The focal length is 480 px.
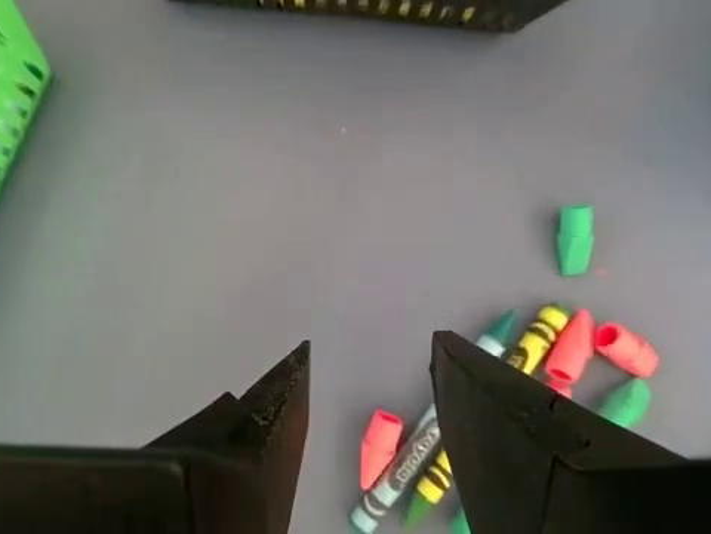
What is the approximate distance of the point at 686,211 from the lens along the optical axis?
0.19 m

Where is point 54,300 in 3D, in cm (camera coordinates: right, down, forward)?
(-10.7, 1.2, 16.0)

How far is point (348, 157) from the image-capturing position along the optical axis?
0.17 m

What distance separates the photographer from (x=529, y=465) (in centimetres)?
6.5

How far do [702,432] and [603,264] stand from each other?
0.232ft

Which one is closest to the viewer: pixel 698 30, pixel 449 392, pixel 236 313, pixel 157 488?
pixel 157 488

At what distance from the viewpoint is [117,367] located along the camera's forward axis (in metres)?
0.16

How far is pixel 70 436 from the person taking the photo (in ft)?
0.52

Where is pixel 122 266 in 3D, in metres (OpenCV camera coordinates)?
(-0.083, 0.000, 0.163)

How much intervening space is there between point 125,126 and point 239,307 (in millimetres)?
77

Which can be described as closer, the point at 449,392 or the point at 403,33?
the point at 449,392

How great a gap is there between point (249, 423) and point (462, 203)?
133mm

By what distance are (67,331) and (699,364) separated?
0.23m

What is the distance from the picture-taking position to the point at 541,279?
17.9 cm

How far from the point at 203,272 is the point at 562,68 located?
0.495 ft

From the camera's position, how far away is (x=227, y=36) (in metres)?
0.17

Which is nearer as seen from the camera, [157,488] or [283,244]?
[157,488]

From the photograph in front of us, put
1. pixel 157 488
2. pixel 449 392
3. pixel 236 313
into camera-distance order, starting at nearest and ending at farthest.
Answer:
pixel 157 488, pixel 449 392, pixel 236 313

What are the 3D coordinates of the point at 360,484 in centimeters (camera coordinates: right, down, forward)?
(0.1, 7.5, 16.4)

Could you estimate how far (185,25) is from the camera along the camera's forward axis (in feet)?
0.56

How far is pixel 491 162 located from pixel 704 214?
0.270ft

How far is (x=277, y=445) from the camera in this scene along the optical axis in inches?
2.71
